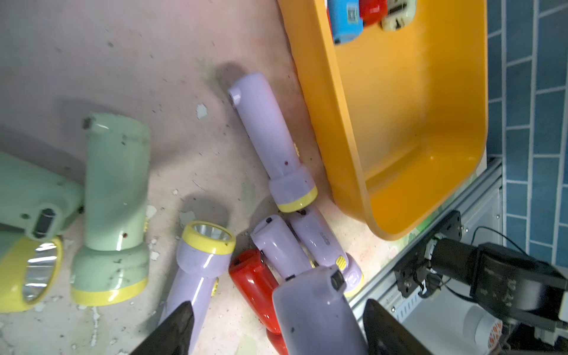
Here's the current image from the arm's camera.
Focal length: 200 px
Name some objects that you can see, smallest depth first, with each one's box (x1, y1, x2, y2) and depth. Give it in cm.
green flashlight: [70, 114, 150, 306], 13.2 cm
blue battery: [328, 0, 363, 45], 19.1 cm
yellow plastic bin: [279, 0, 488, 240], 29.5 cm

